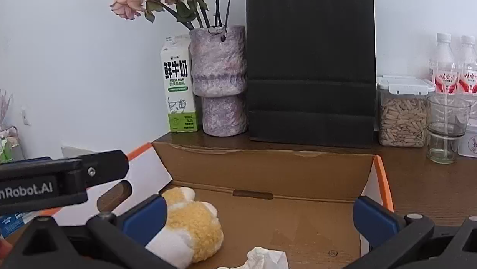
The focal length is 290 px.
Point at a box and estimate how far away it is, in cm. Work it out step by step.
Location: (182, 109)
Edge pixels: (173, 37), (186, 131)
Size in the image = sqrt((186 - 173)**2 + (131 - 37)**2) = 95 px
Actual size ~ 22.9 cm
Depth = focal length * actual size / size in the image = 290 * 22.9 / 95 = 69.9 cm
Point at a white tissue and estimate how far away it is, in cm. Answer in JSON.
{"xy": [263, 262], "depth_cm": 22.2}
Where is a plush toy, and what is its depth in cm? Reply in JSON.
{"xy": [191, 236], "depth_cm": 24.4}
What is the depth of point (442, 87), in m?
0.48
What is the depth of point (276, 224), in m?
0.33
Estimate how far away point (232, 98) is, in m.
0.61
